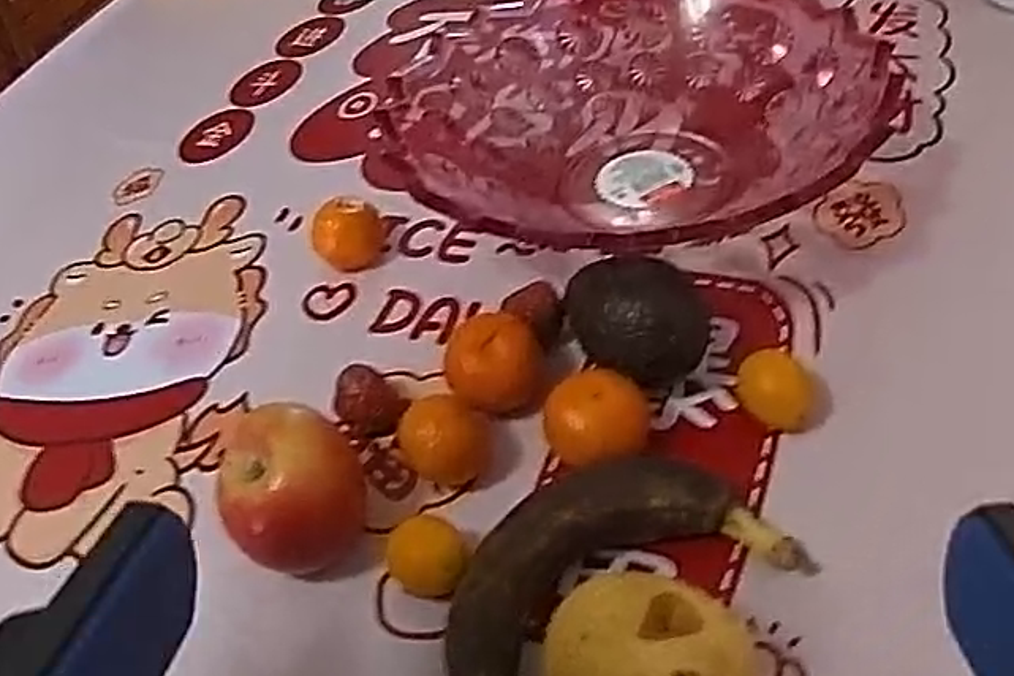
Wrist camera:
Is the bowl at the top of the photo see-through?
Yes, the bowl is see-through.

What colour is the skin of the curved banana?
The banana's skin is mostly dark brown.

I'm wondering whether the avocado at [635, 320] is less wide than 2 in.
no

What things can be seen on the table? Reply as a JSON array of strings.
["bowl", "apple", "avocado", "banana", "pear", "small orange citrus fruits", "small red fruits"]

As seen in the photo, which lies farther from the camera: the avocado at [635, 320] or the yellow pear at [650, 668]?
the avocado

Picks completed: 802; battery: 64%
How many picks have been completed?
802 picks

